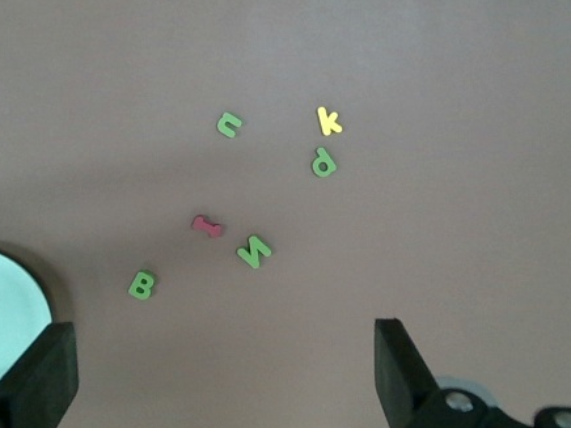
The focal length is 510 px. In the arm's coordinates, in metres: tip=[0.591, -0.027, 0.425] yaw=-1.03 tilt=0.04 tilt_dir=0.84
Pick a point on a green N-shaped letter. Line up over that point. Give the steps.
Green N-shaped letter: at (258, 246)
Going straight down, the gripper lands at: (250, 164)
Offset right in the picture ≈ 0.009 m
Offset up in the picture ≈ -0.096 m
Picture right, in the arm's axes = (cos(yaw), sin(yaw)) = (cos(-1.03), sin(-1.03)) = (0.515, -0.857)
Picture up, in the arm's axes = (-sin(yaw), cos(yaw)) = (0.857, 0.515)
Move = offset right × picture right + offset up × picture up = 0.009 × (0.515, -0.857) + (-0.096) × (0.857, 0.515) = (-0.078, -0.057) m
Goal = tip + move = (0.591, -0.027) + (-0.078, -0.057) = (0.513, -0.084) m
Distance to move = √((-0.078)² + (-0.057)²) = 0.097 m
Lined up before moving (within 0.02 m)? 0.097 ≥ 0.02, so no
